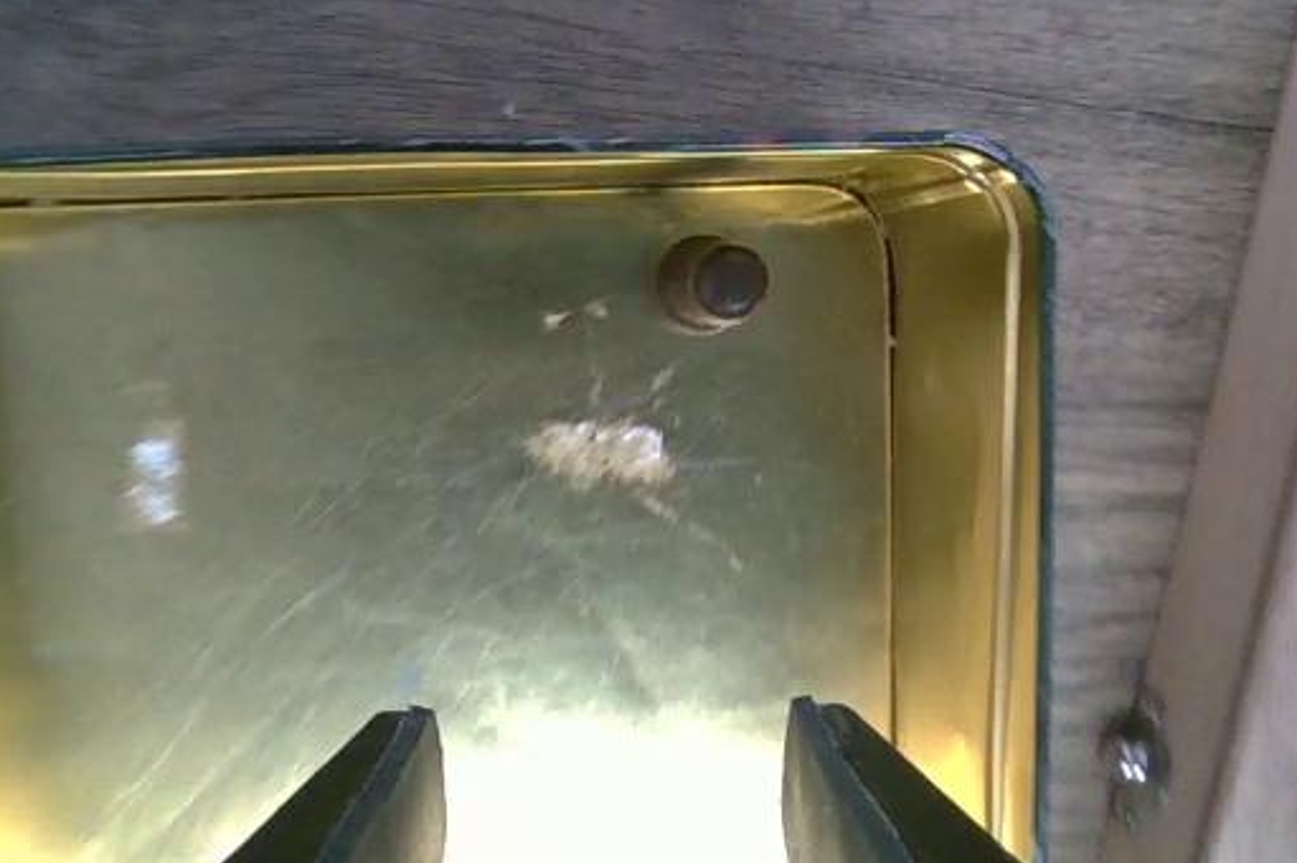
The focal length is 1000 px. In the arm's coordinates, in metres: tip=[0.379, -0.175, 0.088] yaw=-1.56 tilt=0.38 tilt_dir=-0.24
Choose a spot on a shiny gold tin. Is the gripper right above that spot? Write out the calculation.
Shiny gold tin: at (196, 460)
Spot straight below the gripper: (571, 579)
Offset right in the image ≈ -0.062 m
Offset up in the image ≈ 0.022 m
Image right, in the arm's axes = (cos(yaw), sin(yaw)) = (cos(-1.56), sin(-1.56)) = (0.011, -1.000)
Image up, in the arm's axes = (-sin(yaw), cos(yaw)) = (1.000, 0.011)
Move = offset right * image right + offset up * image up = -0.062 * (0.011, -1.000) + 0.022 * (1.000, 0.011) = (0.021, 0.062) m
Target = tip + move = (0.379, -0.175) + (0.021, 0.062) = (0.400, -0.113) m
Length of the move = sqrt(0.021^2 + 0.062^2) = 0.065 m
Lined up (within 0.02 m)? 0.065 >= 0.02, so no
